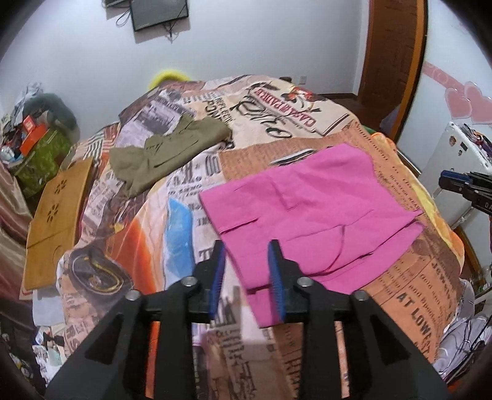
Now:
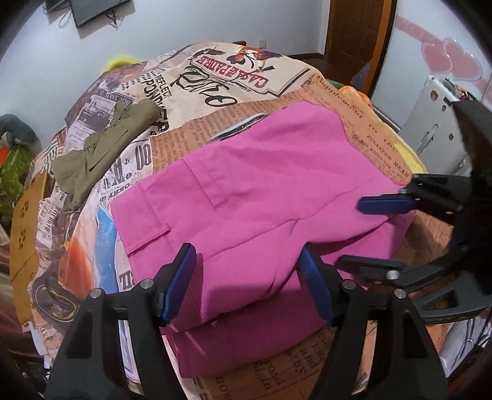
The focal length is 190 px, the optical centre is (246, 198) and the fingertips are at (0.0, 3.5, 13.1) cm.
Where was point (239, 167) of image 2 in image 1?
[303, 186]
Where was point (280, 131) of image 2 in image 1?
[330, 164]
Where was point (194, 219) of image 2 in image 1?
[274, 214]
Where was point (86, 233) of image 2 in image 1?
[150, 218]
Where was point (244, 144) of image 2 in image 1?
[307, 170]
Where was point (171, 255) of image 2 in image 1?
[260, 236]
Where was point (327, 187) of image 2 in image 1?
[361, 208]
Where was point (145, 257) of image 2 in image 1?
[237, 235]
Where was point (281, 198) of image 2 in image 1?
[332, 210]
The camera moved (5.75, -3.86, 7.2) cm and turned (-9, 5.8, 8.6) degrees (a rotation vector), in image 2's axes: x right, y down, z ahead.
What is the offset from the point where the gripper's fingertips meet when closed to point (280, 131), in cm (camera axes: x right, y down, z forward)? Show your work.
Match in image 1: (330, 164)
Lens distortion: too large to triangulate
Depth by eye ≈ 23.5 cm
Right of the camera ≈ 4.5 cm
Down from the camera ≈ -8.7 cm
Offset = (right, down, depth) - fingertips = (4.5, -8.7, 23.5) - (0.0, 3.5, 13.1) = (4.5, -12.2, 10.4) cm
If I closed now, would that point be between the fingertips? no
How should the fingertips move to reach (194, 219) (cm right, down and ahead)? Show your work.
Match in image 1: (274, 214)
Lens distortion: small
With the camera's turn undone = (274, 214) rotated by (9, -5.8, -8.6) degrees = (254, 181)
Disparity in x = 254 - 194 = 60 px
Pixels from centre = 254 - 246 = 8 px
Depth = (focal length × move right - pixels from centre × move ahead) / disparity = (190 × 5.75 - 8 × 7.2) / 60 = (1092.5 - 57.6) / 60 = 1034.9 / 60 = 17.2 cm
Right of the camera ≈ -4.9 cm
Down from the camera ≈ 2.0 cm
Offset = (right, down, depth) - fingertips = (-4.9, 2.0, 17.2) - (0.0, 3.5, 13.1) = (-4.9, -1.5, 4.1) cm
If I closed now, would that point be between the fingertips? no
